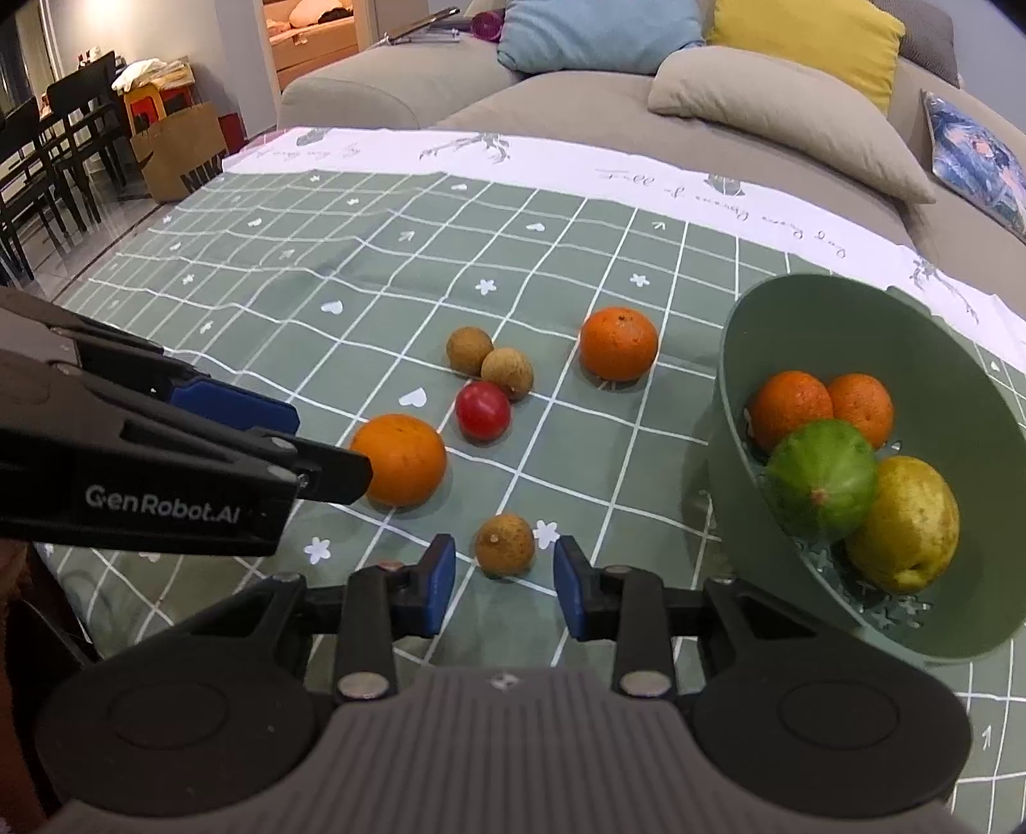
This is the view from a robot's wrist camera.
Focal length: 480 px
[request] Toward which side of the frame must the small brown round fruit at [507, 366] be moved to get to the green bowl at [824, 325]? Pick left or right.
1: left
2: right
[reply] 2
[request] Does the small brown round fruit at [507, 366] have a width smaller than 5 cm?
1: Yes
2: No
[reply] 1
